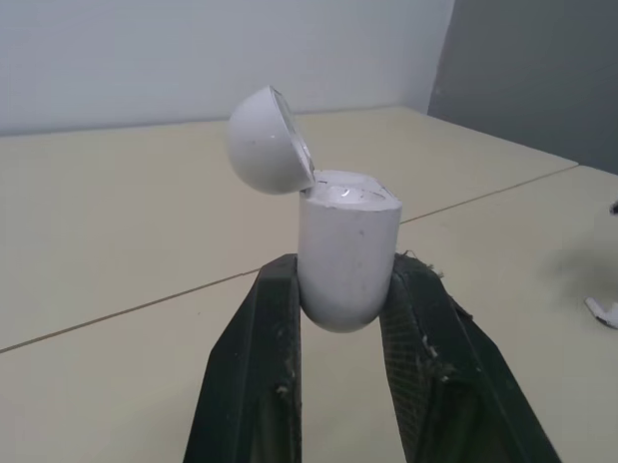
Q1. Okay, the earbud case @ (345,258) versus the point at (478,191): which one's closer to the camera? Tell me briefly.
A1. The earbud case @ (345,258) is closest.

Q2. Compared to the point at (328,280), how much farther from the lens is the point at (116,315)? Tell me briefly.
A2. Close to 14.5 cm.

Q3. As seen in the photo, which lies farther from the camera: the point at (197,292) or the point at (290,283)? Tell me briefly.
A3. The farther one is the point at (197,292).

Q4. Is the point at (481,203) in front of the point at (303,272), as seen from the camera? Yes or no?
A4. No.

